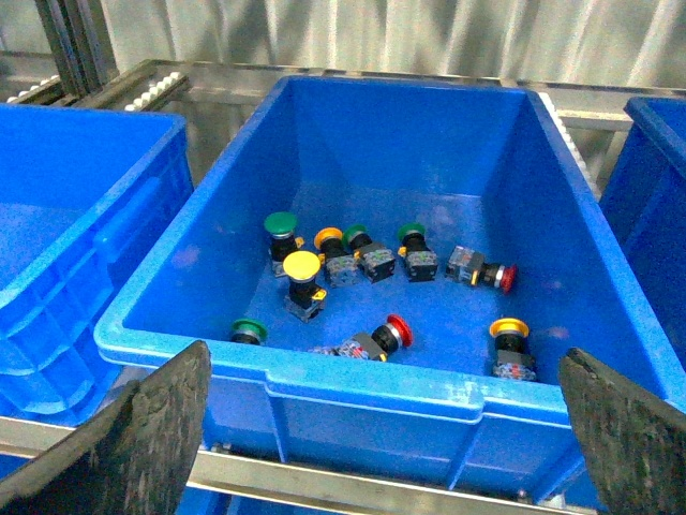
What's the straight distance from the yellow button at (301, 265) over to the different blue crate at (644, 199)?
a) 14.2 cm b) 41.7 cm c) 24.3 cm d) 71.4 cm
b

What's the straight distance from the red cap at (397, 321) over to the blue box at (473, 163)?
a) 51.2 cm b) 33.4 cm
b

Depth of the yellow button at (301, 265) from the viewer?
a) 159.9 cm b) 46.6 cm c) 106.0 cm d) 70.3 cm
b

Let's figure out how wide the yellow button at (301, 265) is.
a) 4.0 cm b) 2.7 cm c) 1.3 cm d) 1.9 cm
a

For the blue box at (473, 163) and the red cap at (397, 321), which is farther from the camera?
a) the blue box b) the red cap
a

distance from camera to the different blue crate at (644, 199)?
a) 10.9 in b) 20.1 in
b

